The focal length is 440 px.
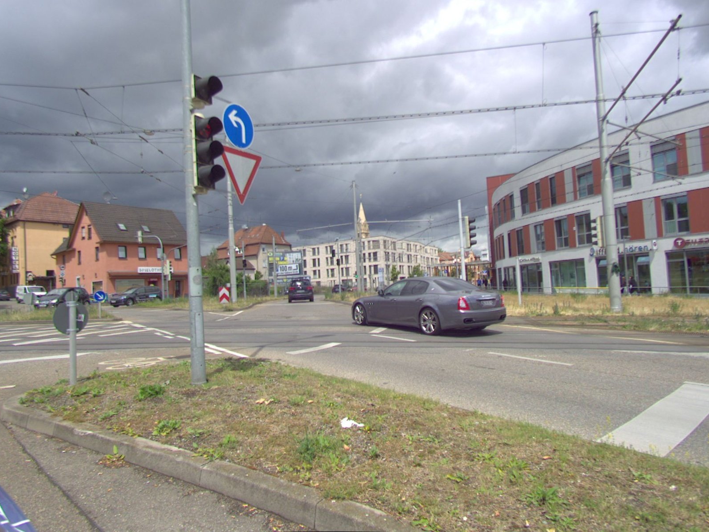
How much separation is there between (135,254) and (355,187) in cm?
2533

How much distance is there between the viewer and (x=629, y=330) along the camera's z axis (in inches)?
463

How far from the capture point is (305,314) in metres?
20.6

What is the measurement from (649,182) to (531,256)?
44.8 ft

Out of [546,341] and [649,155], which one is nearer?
[546,341]

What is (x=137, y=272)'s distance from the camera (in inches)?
1823

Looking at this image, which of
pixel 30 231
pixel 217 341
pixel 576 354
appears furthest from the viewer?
pixel 30 231

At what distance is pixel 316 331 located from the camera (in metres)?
13.0

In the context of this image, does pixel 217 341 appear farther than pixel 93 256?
No

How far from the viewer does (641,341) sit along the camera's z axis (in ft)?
32.4

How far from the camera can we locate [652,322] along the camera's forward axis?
13.1m

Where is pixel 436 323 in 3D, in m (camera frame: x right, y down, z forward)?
(1.95, 1.34, 10.67)

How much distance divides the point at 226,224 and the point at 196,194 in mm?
23820

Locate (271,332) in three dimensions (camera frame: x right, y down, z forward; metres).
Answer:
(-2.44, 1.91, 12.94)

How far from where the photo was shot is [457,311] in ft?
33.4

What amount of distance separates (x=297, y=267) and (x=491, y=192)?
32.6m

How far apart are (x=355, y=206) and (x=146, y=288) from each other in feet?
83.0

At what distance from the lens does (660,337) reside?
1058 cm

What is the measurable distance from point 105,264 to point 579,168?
1808 inches

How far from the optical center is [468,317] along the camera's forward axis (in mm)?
9980

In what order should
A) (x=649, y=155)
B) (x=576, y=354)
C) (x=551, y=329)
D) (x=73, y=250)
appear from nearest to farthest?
(x=576, y=354) < (x=551, y=329) < (x=649, y=155) < (x=73, y=250)

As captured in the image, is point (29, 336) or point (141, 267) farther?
point (141, 267)

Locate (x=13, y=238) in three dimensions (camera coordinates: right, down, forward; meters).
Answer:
(-48.63, -3.82, 61.02)
